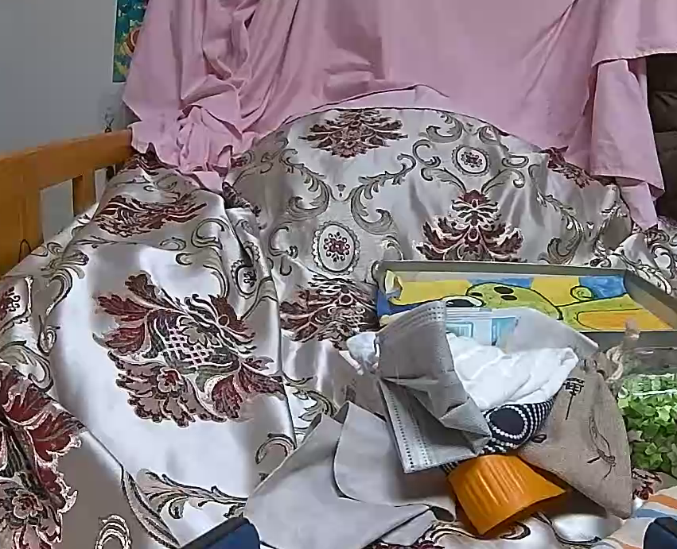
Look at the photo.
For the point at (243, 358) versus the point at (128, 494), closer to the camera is the point at (128, 494).
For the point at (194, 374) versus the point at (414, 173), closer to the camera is the point at (194, 374).
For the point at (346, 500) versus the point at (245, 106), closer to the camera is the point at (346, 500).
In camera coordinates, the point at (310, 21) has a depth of forty-nine inches.
